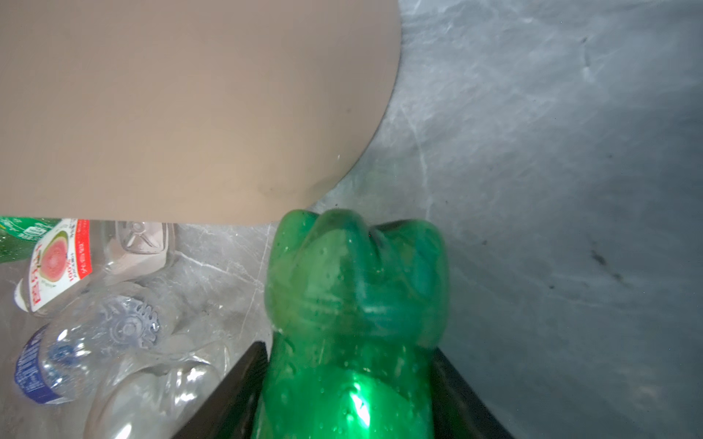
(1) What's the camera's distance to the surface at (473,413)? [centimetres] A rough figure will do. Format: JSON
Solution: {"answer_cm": 6}
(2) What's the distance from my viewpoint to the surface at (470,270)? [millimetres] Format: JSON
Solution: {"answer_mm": 109}
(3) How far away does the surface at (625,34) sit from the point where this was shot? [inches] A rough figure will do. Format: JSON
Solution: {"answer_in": 4}
